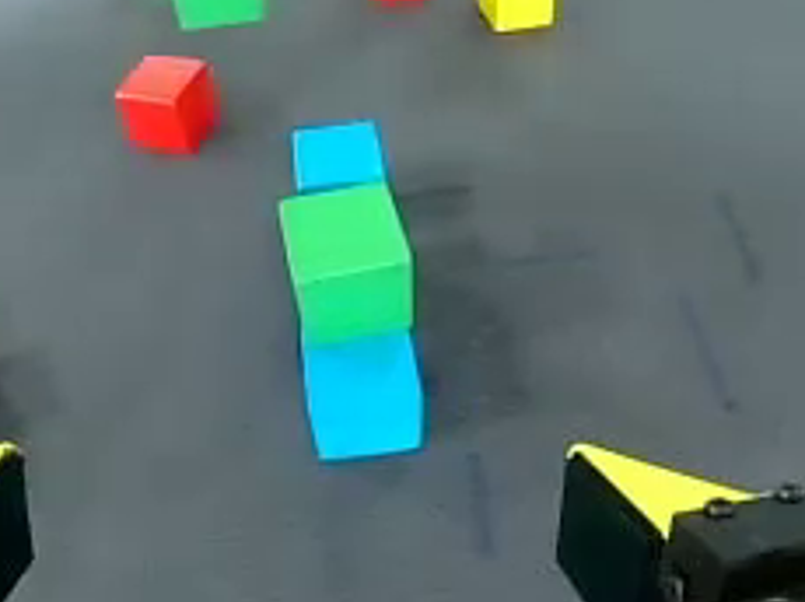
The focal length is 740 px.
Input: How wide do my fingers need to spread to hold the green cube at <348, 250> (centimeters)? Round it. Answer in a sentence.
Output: A gripper closing on the green cube at <348, 250> needs an opening of about 3 cm.
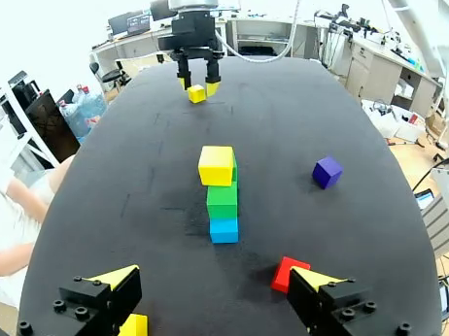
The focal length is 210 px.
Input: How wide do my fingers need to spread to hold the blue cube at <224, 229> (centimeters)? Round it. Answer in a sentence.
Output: A gripper closing on the blue cube at <224, 229> needs an opening of about 3 cm.
